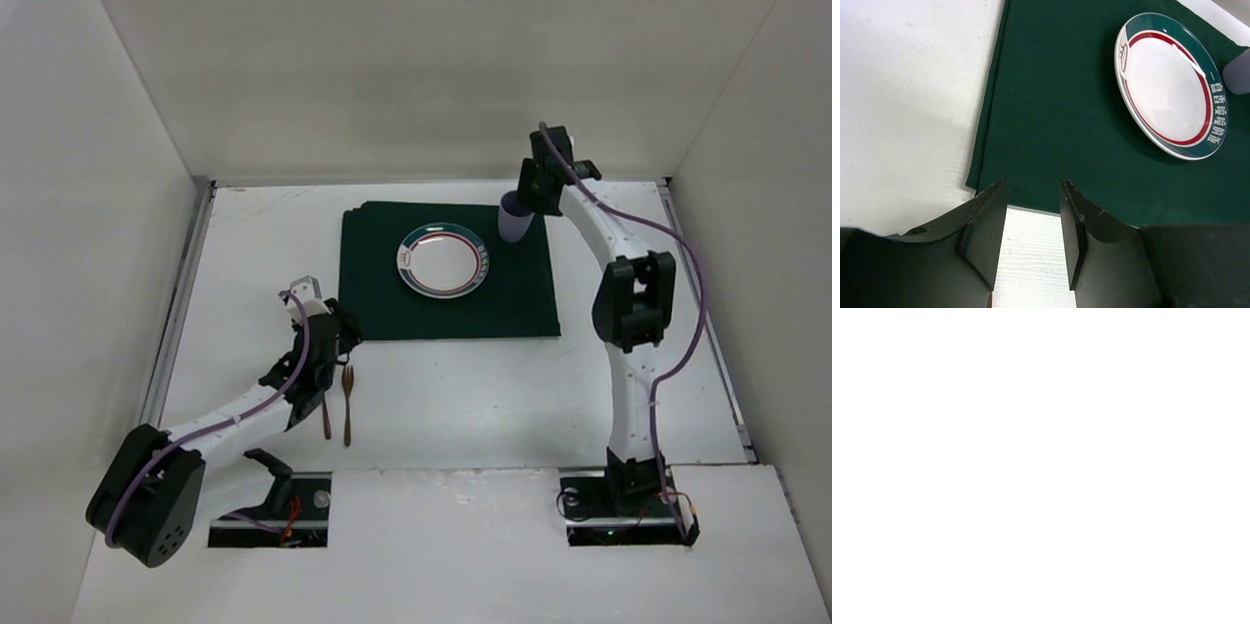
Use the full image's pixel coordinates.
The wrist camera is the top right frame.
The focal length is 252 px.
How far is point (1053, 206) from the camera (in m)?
0.236
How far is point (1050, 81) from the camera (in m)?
0.263
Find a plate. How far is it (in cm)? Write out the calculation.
Position in the image: (1167, 84)
Endpoints: (1131, 17), (1211, 155)
Apparent size = √((1211 - 1131)² + (155 - 17)²) = 160 px
Real size ≈ 19.9 cm
Distance = focal length × real size / apparent size = 252 × 19.9 / 160 = 31.3 cm
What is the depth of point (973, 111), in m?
0.229
